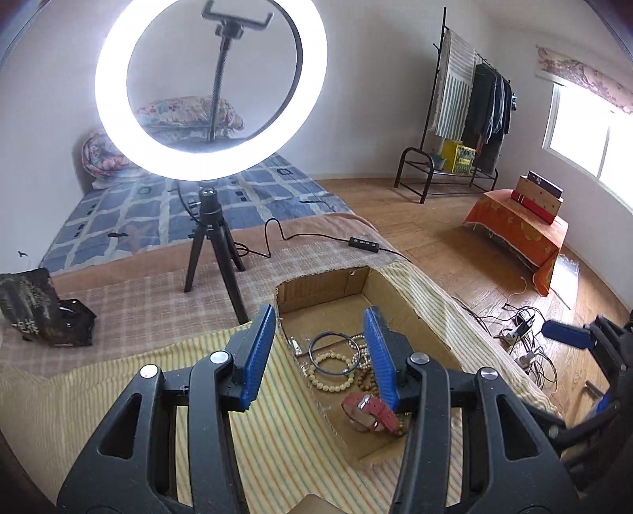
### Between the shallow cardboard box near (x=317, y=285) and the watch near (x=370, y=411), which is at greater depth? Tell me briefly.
Farther: the shallow cardboard box

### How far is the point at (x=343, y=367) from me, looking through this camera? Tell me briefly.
0.297 meters.

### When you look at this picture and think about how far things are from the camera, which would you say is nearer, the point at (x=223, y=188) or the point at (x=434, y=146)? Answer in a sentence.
It's the point at (x=223, y=188).

